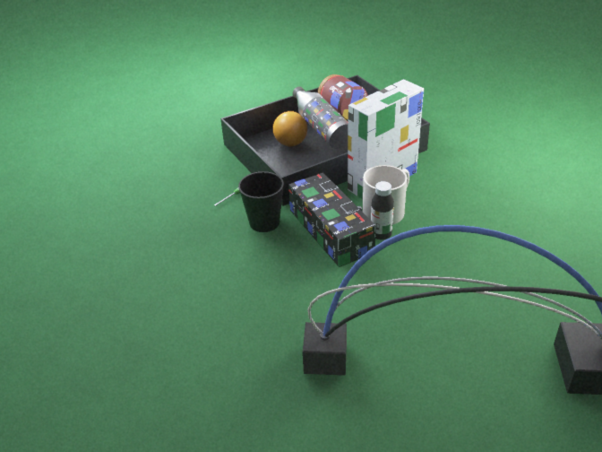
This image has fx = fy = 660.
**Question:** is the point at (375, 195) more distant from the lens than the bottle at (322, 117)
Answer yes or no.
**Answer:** No.

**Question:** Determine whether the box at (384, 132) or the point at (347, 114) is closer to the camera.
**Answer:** box at (384, 132)

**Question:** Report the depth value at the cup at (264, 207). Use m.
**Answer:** 1.32

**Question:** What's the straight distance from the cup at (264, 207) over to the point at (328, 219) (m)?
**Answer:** 0.13

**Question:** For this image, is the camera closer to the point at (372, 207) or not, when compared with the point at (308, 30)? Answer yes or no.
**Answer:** Yes.

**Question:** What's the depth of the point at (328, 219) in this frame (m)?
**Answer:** 1.28

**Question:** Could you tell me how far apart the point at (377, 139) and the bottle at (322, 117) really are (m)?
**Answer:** 0.20

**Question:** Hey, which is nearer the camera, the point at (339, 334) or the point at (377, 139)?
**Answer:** point at (339, 334)

